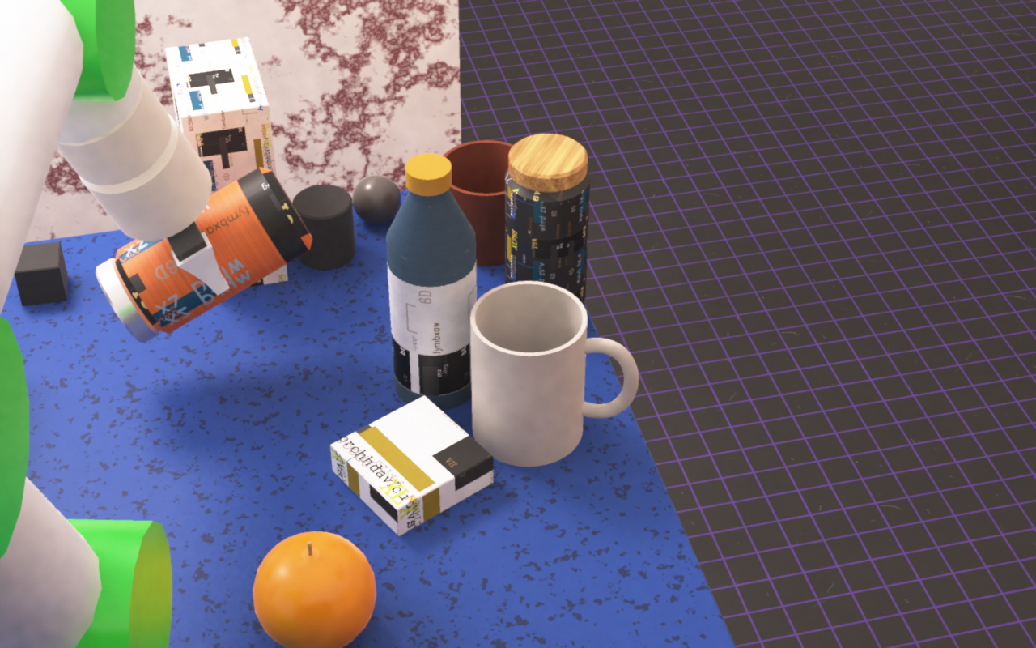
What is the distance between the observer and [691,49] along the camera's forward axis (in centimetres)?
275.0

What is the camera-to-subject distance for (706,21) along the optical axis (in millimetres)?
2824

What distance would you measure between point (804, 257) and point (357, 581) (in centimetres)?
145.5

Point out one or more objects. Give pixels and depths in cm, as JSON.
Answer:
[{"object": "box", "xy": [412, 465], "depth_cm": 108.4}]

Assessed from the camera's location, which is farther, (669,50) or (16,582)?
(669,50)

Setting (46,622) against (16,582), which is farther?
(46,622)

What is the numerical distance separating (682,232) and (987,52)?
2.456 ft

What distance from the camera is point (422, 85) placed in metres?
1.697

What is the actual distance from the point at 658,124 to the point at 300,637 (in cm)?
172.5

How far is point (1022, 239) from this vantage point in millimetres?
2348

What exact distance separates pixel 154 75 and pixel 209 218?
1.822 feet

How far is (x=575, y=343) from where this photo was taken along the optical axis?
1069 millimetres

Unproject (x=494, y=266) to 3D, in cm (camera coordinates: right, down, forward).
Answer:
(-1.8, -4.6, 129.1)

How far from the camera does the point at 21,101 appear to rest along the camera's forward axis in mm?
767

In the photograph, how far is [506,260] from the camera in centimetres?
121.3

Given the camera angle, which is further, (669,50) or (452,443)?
(669,50)

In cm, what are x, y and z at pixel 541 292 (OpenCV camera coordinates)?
(1.6, -2.1, 111.6)

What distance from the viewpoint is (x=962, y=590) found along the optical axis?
1.843 meters
